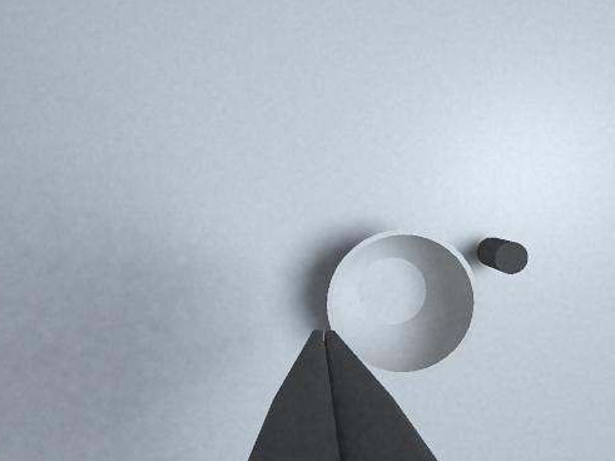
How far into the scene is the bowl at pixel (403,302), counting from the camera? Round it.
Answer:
around 9 inches
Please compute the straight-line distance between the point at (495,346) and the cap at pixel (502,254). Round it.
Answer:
around 3 inches
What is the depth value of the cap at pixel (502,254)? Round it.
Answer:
around 8 inches
